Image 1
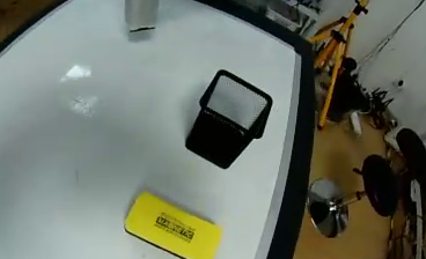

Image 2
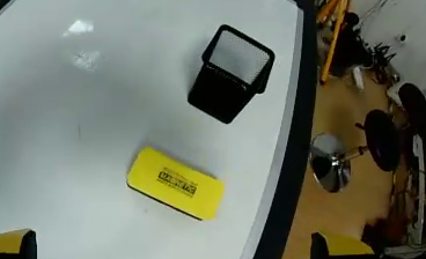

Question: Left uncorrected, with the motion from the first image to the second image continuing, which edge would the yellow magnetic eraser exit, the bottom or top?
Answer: Top.

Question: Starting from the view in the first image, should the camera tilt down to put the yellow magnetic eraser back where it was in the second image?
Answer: Yes.

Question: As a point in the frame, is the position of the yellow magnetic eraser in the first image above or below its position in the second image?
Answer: Below.

